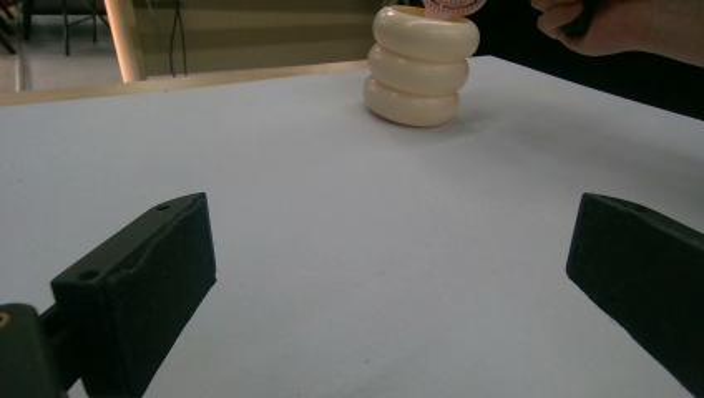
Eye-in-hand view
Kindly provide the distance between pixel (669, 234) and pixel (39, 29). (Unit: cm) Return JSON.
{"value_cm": 408.9}
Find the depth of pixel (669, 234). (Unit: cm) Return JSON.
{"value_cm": 7.2}
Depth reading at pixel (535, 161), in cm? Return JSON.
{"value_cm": 33.7}
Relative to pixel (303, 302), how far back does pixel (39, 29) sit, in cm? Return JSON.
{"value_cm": 272.6}
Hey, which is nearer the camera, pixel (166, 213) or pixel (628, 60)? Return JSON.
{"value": "pixel (166, 213)"}
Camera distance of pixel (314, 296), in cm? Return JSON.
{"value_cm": 18.1}
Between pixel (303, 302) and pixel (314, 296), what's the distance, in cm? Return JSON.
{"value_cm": 0.7}
